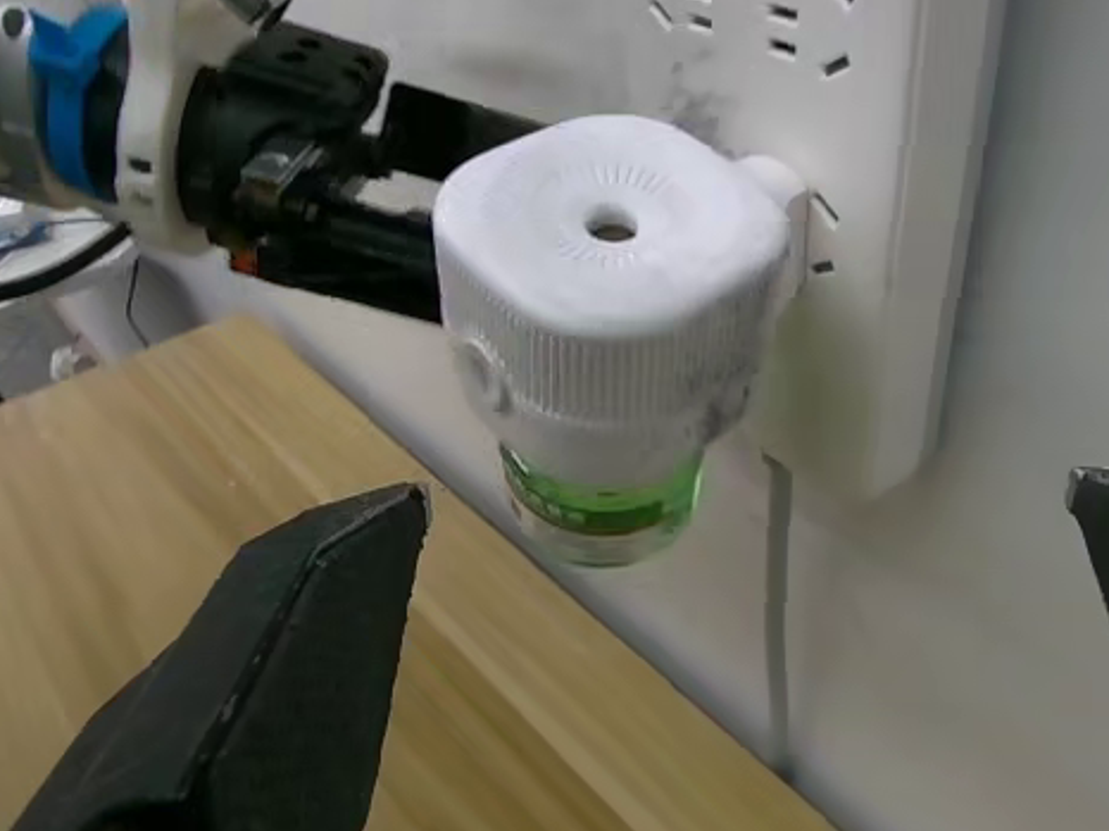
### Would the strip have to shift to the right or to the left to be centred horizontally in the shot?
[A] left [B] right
[A] left

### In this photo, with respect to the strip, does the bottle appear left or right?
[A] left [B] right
[A] left

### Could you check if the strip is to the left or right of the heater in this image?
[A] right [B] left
[A] right

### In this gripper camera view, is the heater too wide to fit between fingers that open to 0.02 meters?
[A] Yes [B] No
[A] Yes

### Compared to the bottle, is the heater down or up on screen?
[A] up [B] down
[A] up

